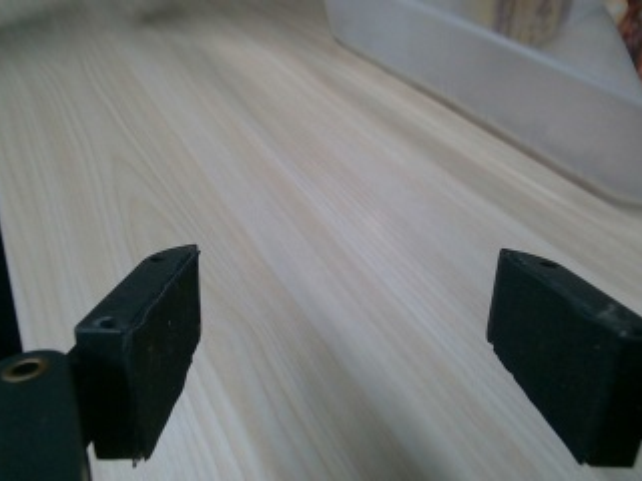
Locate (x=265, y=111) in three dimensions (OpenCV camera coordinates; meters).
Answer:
(-0.032, -0.074, 0.250)

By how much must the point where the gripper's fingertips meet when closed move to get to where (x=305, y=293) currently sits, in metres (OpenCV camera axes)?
(-0.010, 0.015, 0.062)

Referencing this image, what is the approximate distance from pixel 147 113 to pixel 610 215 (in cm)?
25.2

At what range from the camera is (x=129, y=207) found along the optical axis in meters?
0.221

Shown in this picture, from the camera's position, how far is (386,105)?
0.772 ft

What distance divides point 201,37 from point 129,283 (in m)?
0.293

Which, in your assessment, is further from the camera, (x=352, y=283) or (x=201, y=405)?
(x=352, y=283)

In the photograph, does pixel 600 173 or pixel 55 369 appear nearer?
pixel 55 369

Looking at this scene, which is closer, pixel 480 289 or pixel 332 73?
pixel 480 289

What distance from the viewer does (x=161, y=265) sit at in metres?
0.084

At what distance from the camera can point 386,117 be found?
0.753ft

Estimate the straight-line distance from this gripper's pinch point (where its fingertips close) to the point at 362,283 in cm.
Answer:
6.3

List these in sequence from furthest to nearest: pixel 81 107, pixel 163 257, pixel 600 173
pixel 81 107 → pixel 600 173 → pixel 163 257

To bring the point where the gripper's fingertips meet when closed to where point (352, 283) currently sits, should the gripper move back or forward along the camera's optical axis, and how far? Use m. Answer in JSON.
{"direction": "forward", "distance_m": 0.061}

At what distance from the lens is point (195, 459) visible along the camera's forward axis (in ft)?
0.470

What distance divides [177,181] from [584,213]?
188 mm

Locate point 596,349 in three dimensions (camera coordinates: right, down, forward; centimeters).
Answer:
(4.3, 1.7, 6.9)

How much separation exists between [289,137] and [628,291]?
16.3cm

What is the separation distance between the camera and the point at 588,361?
0.231 ft

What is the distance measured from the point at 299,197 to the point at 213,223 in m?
0.043

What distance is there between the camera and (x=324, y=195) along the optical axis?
20.4 centimetres

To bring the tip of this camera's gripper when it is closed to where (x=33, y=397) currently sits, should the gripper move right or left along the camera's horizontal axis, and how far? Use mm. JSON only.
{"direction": "left", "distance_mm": 41}

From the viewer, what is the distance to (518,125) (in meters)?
0.190

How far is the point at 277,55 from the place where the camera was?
0.930 feet

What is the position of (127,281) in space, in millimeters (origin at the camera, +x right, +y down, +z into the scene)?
(-35, 8, 78)

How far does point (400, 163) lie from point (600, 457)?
0.156 meters

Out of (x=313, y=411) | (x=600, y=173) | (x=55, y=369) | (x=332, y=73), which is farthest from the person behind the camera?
(x=332, y=73)
